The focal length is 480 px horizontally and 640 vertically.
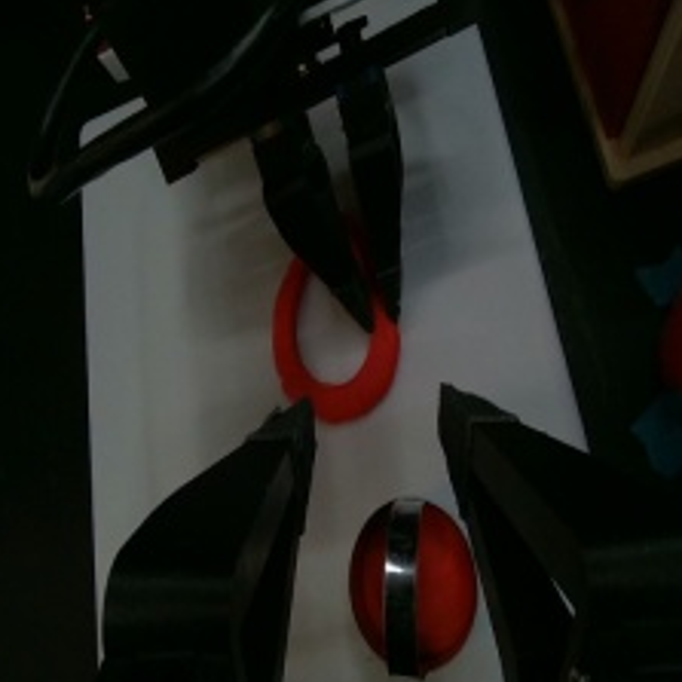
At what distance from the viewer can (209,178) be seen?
0.970 ft

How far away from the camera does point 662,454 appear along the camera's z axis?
201 mm

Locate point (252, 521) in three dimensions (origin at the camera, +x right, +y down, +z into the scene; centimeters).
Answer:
(-1.5, 2.3, 8.1)

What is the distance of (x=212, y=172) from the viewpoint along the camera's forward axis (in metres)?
0.296

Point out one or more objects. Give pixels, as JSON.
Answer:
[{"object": "cutter", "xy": [414, 573]}]

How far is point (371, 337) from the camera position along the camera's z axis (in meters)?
0.240

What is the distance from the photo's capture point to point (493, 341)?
0.755 ft

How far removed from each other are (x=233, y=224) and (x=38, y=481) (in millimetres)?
162

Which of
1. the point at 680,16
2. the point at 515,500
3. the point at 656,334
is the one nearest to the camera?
the point at 515,500

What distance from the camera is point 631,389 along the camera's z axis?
0.687ft

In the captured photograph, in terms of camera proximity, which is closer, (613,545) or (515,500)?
(613,545)

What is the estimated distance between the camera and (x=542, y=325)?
0.226m

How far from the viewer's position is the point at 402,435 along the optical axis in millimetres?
232

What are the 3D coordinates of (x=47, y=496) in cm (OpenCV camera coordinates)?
(-17.1, 6.8, 27.7)

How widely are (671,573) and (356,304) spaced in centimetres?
17.1

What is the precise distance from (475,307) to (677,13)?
0.113 metres

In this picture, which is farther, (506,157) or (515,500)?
(506,157)
